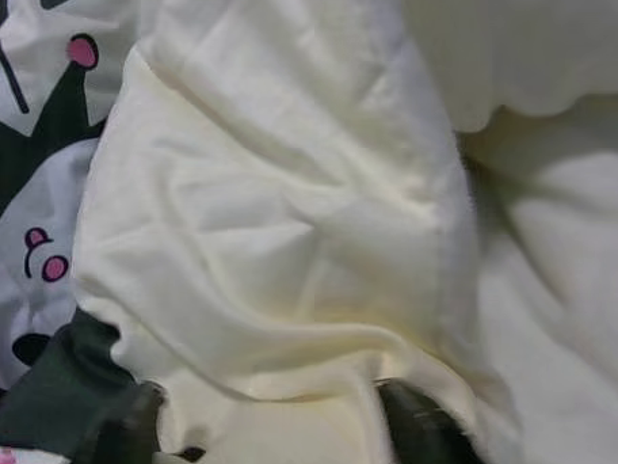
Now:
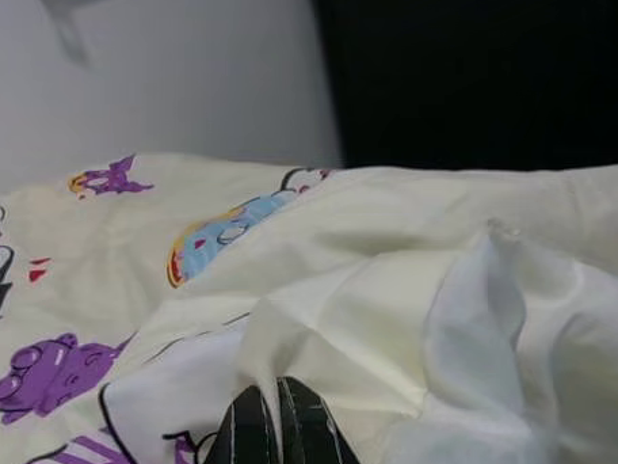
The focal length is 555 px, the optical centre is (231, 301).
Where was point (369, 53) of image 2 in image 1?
out of view
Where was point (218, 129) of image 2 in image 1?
out of view
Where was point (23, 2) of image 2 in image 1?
out of view
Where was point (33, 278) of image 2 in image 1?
out of view
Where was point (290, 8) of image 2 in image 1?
out of view
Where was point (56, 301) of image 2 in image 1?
out of view
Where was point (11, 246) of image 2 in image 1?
out of view
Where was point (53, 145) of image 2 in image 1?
out of view
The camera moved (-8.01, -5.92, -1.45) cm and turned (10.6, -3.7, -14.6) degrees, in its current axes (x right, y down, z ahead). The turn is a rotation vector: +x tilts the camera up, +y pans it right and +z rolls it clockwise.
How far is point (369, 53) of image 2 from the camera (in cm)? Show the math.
Match in image 1: out of view, so can't triangulate
Estimated depth ≈ 96.5 cm
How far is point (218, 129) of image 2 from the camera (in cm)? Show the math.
Match in image 1: out of view, so can't triangulate
Estimated depth ≈ 98.1 cm
